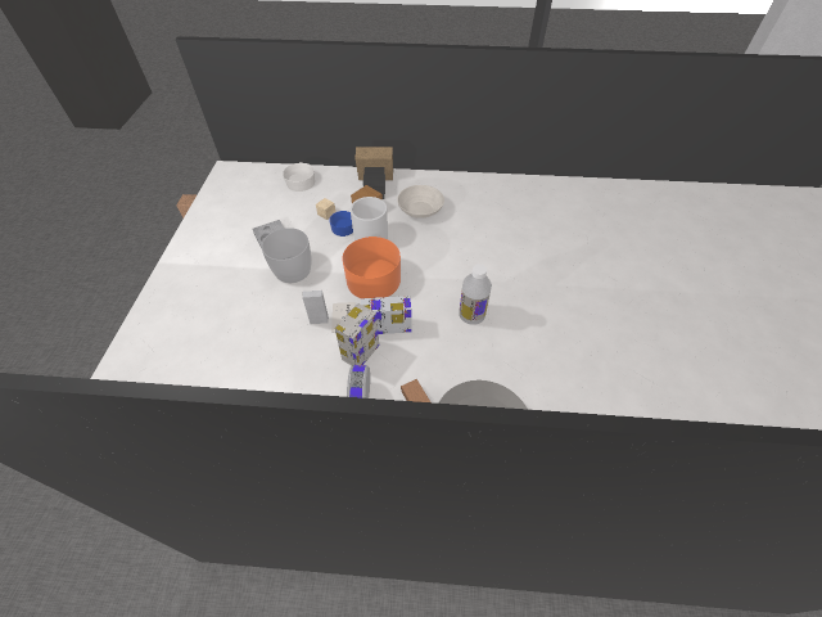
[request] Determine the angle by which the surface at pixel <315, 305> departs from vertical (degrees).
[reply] 0°
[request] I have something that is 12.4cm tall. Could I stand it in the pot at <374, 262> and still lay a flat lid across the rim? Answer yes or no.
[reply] No
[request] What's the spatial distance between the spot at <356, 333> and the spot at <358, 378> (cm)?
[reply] 8.7cm
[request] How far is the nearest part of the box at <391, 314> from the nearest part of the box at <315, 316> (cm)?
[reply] 8.2cm
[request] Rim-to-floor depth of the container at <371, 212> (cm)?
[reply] 10.3cm
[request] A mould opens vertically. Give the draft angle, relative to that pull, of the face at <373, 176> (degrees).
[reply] 88°
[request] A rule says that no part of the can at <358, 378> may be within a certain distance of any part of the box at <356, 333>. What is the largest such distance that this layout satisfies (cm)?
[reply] 1.8cm
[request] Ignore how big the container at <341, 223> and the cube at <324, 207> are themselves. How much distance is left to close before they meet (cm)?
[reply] 2.5cm
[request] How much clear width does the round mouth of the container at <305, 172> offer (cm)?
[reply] 9.1cm
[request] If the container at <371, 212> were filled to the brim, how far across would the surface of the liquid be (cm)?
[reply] 8.3cm
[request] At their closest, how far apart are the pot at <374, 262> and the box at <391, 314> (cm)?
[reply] 6.0cm
